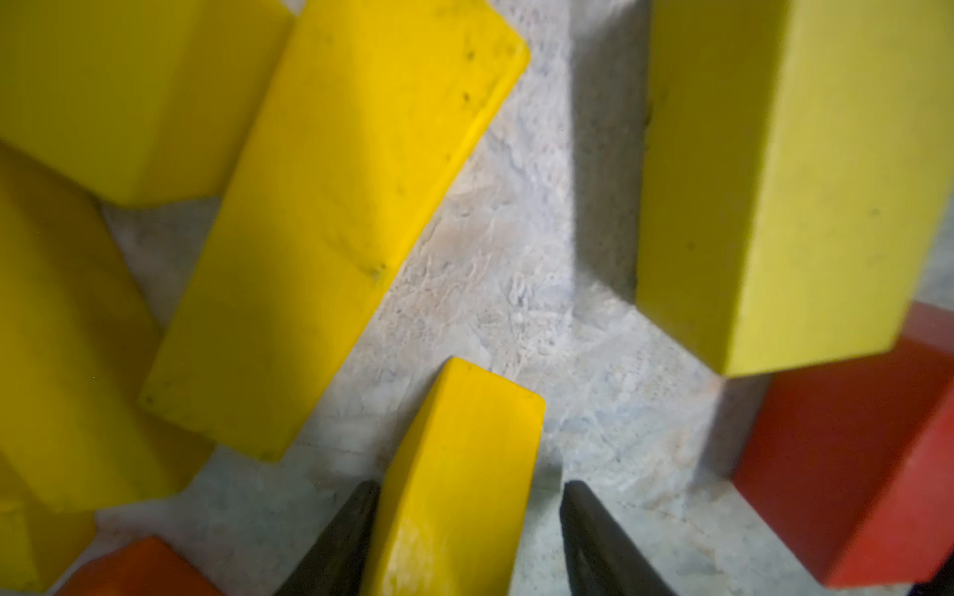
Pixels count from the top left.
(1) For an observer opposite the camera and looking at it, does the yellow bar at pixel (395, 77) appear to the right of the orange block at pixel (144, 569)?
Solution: no
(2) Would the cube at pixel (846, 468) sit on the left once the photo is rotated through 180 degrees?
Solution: yes
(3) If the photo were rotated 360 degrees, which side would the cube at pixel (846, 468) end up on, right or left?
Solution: right
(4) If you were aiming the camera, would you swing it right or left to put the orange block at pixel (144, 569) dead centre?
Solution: left
